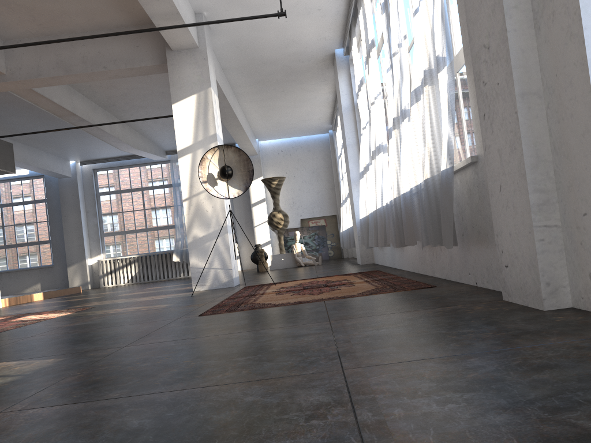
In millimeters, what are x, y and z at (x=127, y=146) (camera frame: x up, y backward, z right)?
(2138, -12720, -4717)

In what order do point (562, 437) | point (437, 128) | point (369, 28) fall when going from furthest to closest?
point (369, 28)
point (437, 128)
point (562, 437)

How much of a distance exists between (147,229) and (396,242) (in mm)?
12651

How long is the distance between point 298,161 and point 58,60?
9.36 meters

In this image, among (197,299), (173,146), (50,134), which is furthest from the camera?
(173,146)

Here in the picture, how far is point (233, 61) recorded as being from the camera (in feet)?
30.6

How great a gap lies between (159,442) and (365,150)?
740 cm

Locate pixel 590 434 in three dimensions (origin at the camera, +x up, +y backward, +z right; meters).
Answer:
(-0.37, -0.93, 0.50)

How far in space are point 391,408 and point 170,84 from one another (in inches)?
276

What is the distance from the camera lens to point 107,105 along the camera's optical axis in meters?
10.9

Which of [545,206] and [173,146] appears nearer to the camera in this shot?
[545,206]

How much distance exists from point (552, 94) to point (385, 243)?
4.47 metres

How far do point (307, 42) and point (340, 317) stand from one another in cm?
715

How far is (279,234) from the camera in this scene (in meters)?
13.0

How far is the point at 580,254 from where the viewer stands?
2142 millimetres

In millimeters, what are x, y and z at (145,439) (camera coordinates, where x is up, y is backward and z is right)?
(-486, -1201, -403)

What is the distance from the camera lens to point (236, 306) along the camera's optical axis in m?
4.21

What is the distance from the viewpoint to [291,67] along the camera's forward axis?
9969 mm

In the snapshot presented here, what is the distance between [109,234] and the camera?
16.1 meters

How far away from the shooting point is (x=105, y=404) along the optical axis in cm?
156

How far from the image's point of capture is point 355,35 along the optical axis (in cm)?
803

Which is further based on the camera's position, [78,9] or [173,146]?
[173,146]

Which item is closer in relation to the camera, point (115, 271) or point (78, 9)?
point (78, 9)
